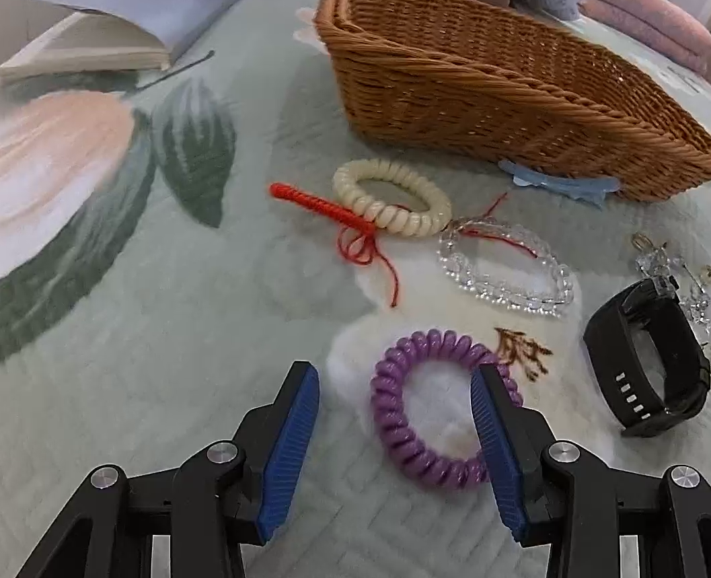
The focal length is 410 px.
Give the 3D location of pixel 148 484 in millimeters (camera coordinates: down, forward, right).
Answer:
(41, 72, -44)

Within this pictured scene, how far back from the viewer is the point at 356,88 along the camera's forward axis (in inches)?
7.15

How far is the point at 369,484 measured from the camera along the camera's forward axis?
0.115m

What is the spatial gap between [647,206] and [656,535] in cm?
26.8

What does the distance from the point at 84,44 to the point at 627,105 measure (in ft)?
1.554

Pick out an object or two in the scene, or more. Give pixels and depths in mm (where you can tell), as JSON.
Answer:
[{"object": "bed", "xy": [72, 410], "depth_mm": 110}, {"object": "purple coil tie", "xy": [396, 414]}, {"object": "wicker basket", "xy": [496, 87], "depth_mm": 154}, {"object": "open book", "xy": [126, 13], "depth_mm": 218}]

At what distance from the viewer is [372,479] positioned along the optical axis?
11.6cm

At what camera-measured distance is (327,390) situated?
0.132 meters

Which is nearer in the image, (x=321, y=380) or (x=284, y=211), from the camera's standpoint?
(x=321, y=380)

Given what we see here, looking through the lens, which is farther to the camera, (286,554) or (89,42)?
(89,42)

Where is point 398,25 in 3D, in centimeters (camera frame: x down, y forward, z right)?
(-20.8, 28.1, 3.0)

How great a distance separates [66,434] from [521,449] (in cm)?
13.1

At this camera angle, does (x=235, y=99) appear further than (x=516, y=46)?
No

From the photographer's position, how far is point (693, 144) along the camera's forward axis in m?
0.222

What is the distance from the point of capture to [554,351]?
15.4 cm

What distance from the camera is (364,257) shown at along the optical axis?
0.548ft

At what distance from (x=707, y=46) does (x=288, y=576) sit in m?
1.788

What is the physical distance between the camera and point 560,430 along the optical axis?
0.436 ft
